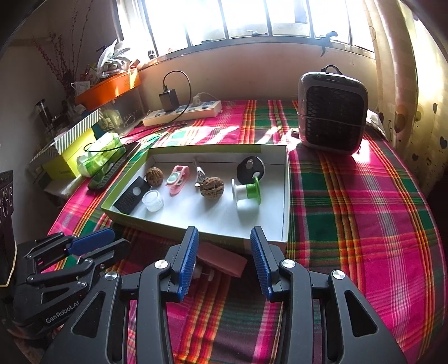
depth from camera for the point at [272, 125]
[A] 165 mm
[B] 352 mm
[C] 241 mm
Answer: B
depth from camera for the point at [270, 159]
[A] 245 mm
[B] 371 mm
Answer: A
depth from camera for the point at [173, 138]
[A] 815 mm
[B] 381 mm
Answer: B
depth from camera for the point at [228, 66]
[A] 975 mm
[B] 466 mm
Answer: B
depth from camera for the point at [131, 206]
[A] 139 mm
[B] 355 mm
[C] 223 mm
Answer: C
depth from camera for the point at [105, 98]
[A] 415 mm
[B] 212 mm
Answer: A
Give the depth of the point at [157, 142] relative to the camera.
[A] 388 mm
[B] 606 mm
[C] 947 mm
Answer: A
